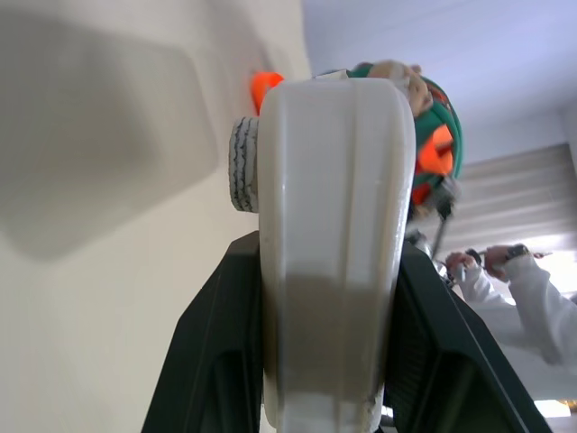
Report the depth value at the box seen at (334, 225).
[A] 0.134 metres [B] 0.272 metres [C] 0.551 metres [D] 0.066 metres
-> D
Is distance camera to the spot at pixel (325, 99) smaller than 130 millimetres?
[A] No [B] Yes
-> B
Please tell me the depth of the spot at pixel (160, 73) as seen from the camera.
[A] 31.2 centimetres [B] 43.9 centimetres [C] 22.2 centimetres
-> C
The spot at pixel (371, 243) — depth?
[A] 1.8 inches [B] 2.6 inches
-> B
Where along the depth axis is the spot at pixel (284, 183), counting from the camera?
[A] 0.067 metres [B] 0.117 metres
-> A
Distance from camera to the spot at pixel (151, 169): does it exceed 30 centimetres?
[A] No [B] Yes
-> A
